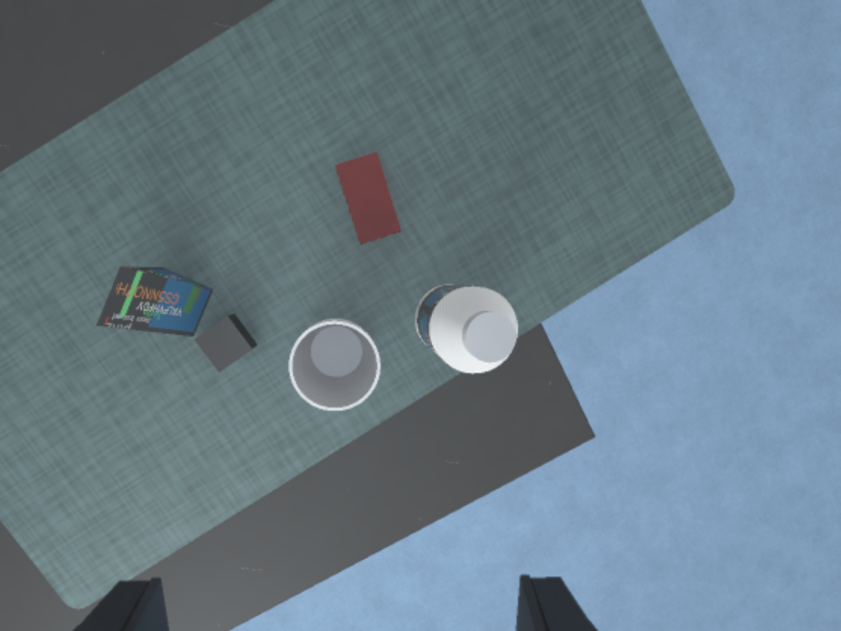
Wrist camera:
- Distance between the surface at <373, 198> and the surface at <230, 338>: 15 cm
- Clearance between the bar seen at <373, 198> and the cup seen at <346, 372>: 6 cm
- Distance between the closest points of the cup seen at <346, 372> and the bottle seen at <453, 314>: 4 cm
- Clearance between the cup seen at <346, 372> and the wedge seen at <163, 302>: 8 cm
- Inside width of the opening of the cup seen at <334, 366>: 6 cm
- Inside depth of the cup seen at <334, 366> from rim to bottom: 8 cm
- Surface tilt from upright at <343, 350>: 90°
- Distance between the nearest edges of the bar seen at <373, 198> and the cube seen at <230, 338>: 11 cm
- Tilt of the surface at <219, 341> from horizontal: 0°
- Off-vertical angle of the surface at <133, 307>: 23°
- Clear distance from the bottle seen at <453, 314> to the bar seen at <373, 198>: 5 cm
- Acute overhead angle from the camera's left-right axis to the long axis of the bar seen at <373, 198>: 73°
